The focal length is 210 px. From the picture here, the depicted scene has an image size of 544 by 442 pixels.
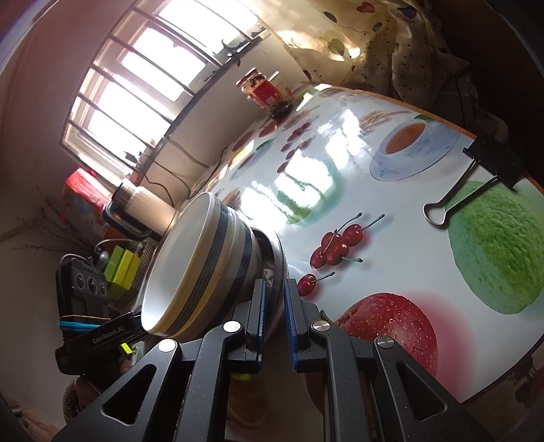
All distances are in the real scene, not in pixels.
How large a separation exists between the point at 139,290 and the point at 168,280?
1.990 ft

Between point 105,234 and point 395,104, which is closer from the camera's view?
point 395,104

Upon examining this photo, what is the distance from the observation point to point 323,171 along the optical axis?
0.216m

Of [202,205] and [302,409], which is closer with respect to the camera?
[302,409]

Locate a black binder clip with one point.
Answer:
(489,170)

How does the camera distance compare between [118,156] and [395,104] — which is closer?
[395,104]

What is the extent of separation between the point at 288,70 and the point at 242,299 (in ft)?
2.397

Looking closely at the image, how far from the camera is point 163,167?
756 millimetres

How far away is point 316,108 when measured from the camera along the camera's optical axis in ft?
1.073

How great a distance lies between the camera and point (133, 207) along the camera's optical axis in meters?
0.551

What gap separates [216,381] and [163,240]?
662mm

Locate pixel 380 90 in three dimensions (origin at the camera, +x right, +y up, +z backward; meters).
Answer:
(0.271, 0.347, -0.380)

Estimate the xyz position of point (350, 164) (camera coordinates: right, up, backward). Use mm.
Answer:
(79, 66, -190)

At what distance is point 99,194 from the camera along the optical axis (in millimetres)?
686

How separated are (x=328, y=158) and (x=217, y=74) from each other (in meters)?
0.615

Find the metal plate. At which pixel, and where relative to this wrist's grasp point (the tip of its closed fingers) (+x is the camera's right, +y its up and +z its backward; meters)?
(277, 262), offset (0.002, 0.016, -0.002)

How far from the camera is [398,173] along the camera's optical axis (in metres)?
0.142

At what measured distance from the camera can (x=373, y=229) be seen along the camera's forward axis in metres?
0.138

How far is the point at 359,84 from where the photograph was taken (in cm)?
41.1
